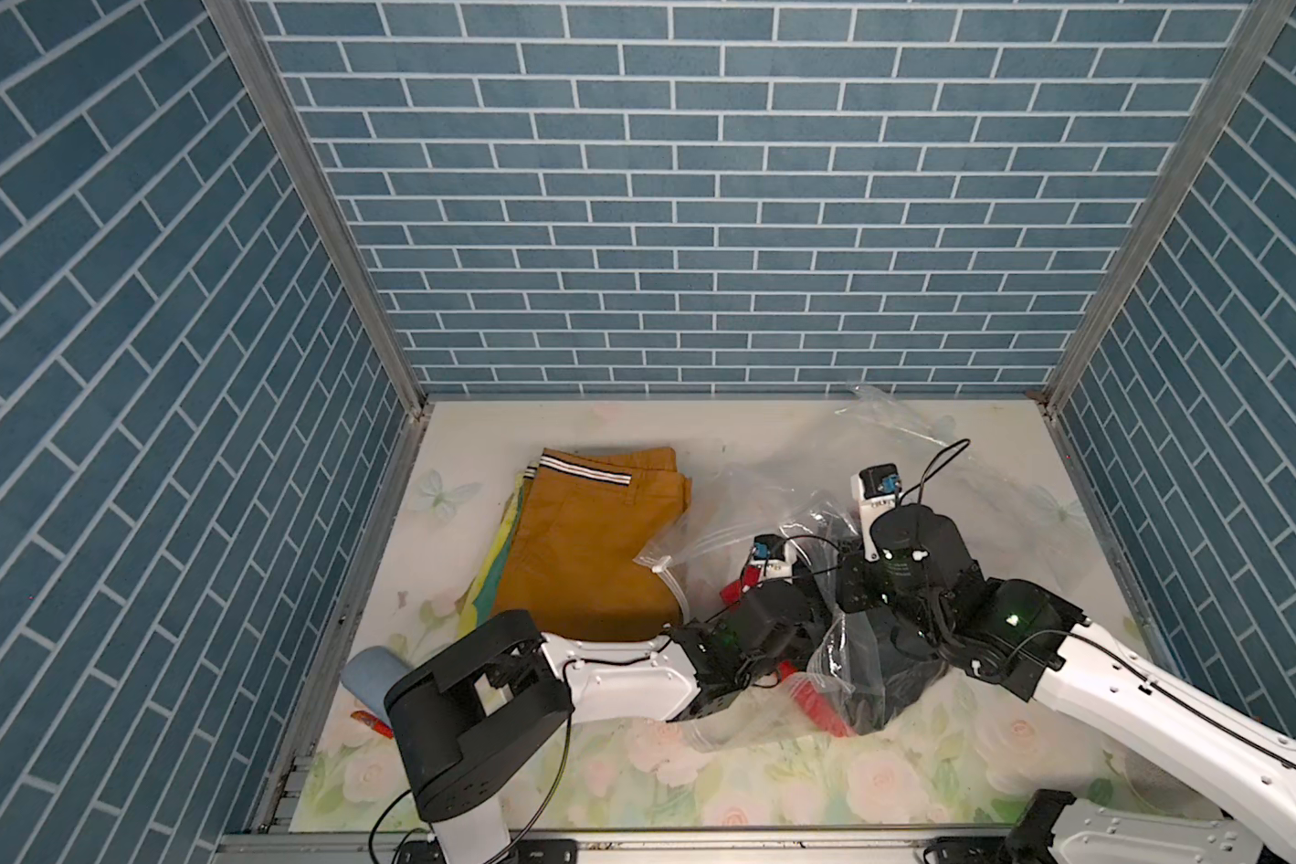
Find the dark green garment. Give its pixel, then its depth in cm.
(483, 613), 87.4 cm
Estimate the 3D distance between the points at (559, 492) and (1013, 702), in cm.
67.1
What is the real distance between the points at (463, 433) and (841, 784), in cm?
82.8
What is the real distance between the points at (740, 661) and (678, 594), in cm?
15.5
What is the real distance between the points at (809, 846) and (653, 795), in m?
0.192
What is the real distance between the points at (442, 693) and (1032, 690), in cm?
44.0
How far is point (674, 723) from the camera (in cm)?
63.4
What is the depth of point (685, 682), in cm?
60.6
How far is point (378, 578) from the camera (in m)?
0.995
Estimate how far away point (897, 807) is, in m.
0.805
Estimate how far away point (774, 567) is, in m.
0.789
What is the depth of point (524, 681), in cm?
50.3
